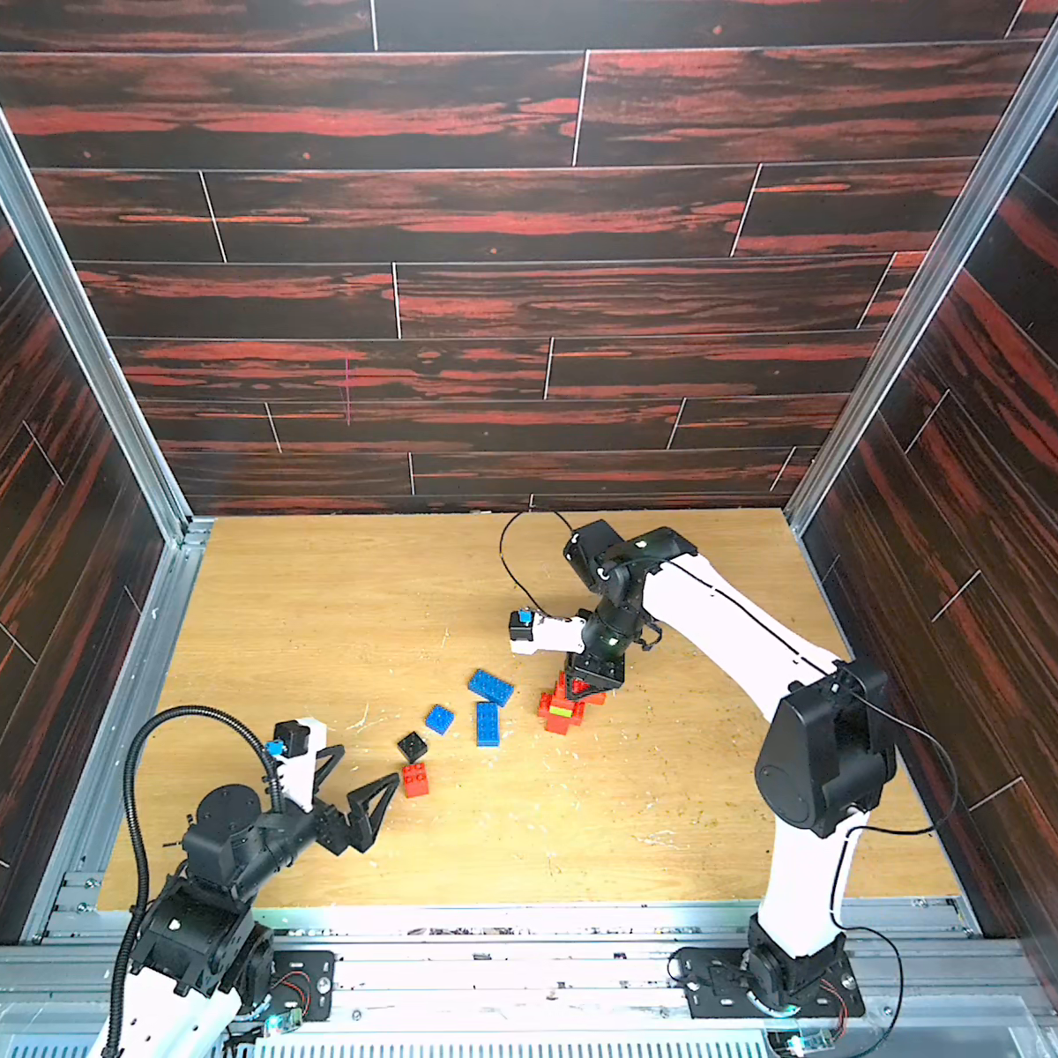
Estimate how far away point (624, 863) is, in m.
0.846
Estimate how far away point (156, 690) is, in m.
1.025
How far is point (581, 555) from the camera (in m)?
0.755
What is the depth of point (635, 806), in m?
0.892
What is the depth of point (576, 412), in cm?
105.5
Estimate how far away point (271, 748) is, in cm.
65.1
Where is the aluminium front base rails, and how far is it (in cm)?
(412, 978), 76.5 cm
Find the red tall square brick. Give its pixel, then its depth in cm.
(416, 778), 87.8 cm
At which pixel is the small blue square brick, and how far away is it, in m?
(437, 718), 0.954 m
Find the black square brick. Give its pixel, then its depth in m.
(413, 746), 0.924 m
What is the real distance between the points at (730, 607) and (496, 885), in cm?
48.5
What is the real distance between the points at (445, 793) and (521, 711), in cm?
16.9
